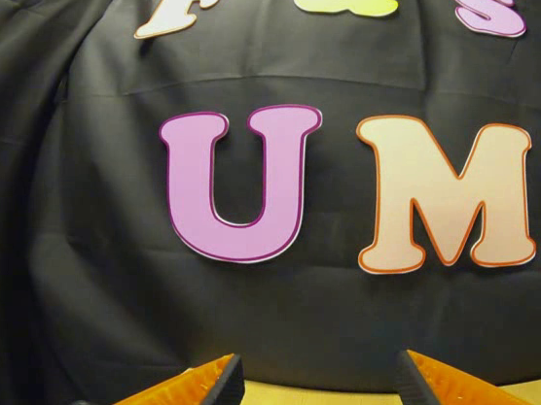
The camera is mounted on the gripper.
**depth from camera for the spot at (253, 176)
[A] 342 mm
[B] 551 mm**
[B] 551 mm

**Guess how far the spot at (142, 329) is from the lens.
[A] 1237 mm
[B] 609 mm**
[B] 609 mm

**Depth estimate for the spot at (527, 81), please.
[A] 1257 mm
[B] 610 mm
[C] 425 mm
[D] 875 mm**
[C] 425 mm

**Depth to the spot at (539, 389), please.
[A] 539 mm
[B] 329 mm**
[B] 329 mm

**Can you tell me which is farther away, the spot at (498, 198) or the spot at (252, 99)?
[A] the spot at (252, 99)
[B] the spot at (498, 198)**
[A] the spot at (252, 99)

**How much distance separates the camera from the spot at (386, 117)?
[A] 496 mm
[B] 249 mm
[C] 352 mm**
[A] 496 mm

